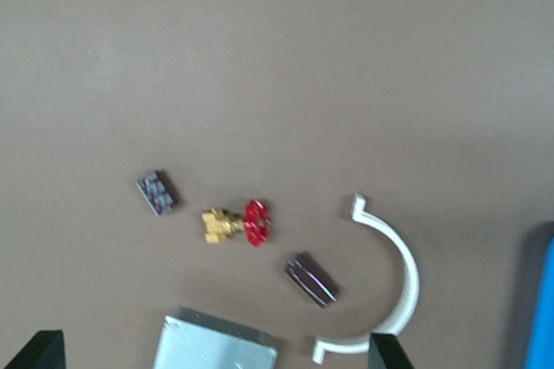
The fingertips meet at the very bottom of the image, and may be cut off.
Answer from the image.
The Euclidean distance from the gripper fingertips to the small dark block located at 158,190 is 428mm.
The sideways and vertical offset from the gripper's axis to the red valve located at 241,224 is 1mm to the right and 40mm down.
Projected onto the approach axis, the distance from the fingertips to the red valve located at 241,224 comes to 415mm.
